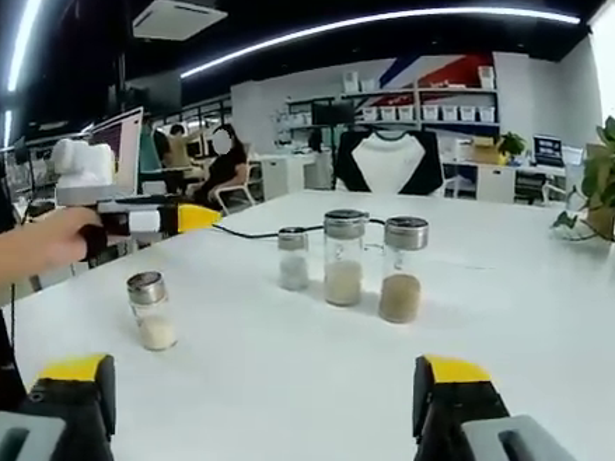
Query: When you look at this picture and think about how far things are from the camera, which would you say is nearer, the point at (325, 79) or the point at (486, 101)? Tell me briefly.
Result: Pretty sure it's the point at (486, 101).
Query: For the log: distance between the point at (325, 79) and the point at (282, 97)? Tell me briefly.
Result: Best guess: 0.98 m.
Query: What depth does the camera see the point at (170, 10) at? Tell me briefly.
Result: Depth: 2.13 m.
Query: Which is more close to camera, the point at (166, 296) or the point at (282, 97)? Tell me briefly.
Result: That's the point at (166, 296).
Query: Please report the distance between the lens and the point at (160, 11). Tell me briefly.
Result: Somewhere near 2.10 m.
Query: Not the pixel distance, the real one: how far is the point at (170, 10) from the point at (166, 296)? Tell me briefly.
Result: About 3.16 m apart.
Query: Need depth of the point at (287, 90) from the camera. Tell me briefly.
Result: Maybe 5.55 m.
